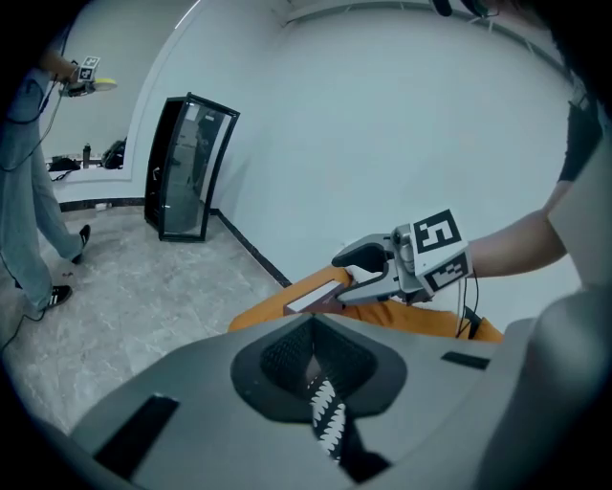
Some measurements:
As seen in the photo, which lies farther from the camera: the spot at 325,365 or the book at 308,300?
book at 308,300
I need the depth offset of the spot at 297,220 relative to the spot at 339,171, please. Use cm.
19.6
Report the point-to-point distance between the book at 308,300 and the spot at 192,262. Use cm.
103.8
